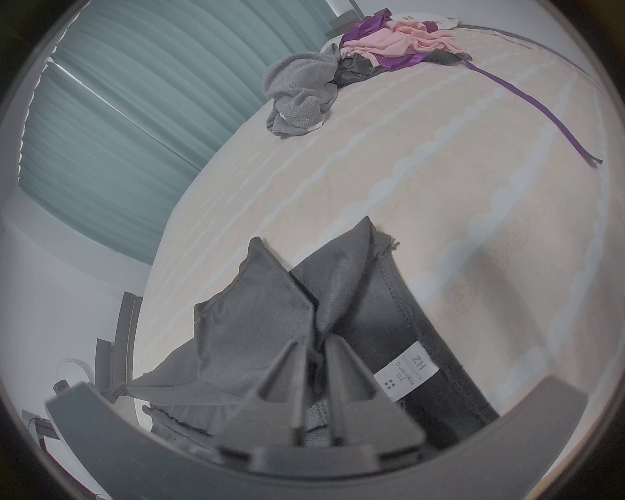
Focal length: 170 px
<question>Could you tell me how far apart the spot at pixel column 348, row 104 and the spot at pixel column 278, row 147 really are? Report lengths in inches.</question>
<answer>It's about 5.8 inches.</answer>
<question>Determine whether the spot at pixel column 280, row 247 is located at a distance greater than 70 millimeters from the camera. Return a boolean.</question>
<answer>True</answer>
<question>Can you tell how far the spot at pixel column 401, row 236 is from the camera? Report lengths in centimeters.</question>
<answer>10.4 centimeters or so.</answer>
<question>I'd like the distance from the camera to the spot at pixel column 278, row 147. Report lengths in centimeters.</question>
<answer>Estimated at 28.5 centimeters.</answer>
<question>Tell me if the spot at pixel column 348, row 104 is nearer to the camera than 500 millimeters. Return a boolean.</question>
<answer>True</answer>
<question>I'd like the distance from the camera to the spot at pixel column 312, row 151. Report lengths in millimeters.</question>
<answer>About 209 millimeters.</answer>
